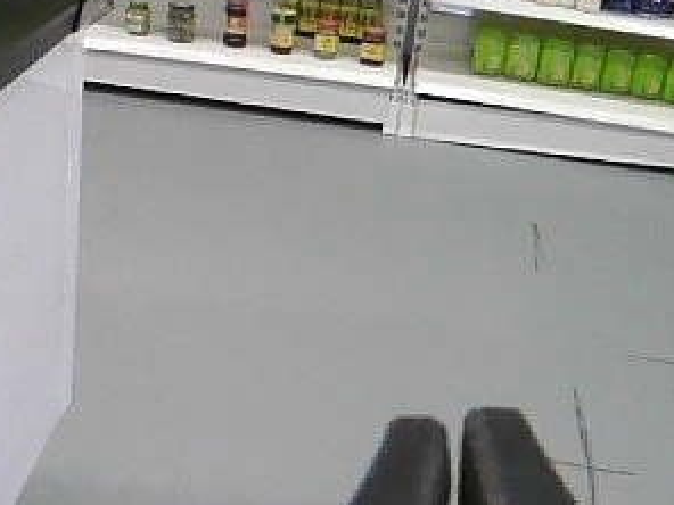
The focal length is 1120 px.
What distance separates the surface at (62, 110) from the camera, in m?
around 1.06 meters
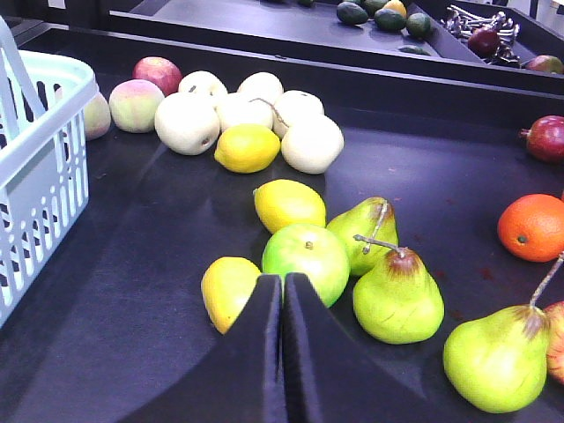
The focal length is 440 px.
What distance separates the surface at (459, 116) from the camera, in m?
around 0.82 meters
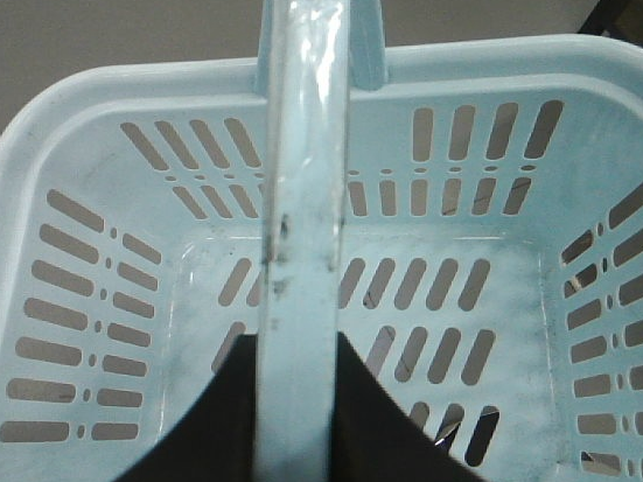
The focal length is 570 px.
What distance separates the surface at (551, 295) from the camera, in m?
around 0.33 meters
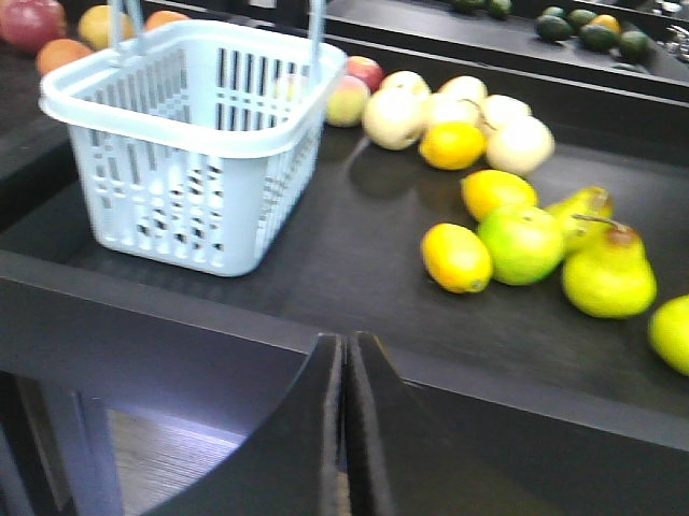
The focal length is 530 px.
What distance separates the surface at (518, 320) from the camera, in m?
around 0.49 meters
